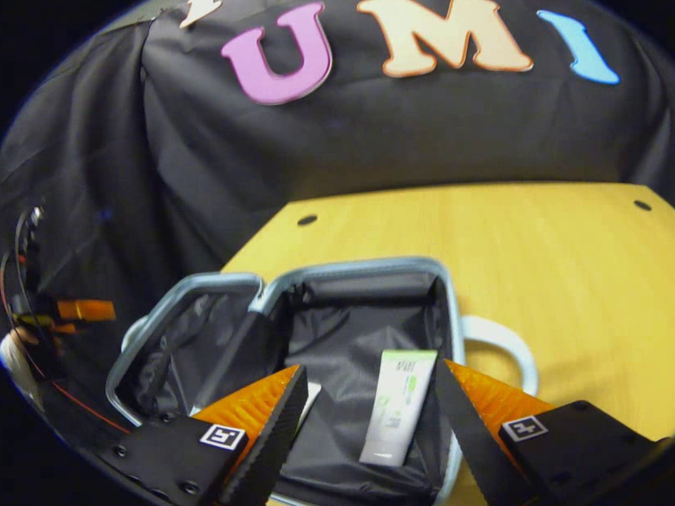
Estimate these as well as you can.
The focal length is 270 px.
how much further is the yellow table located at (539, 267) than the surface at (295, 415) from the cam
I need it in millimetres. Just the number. 202
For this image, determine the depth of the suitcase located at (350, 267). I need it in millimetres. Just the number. 338
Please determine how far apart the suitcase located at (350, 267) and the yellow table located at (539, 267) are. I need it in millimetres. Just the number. 294
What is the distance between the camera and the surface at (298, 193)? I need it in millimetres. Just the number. 703
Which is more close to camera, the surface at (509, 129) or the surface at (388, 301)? surface at (388, 301)
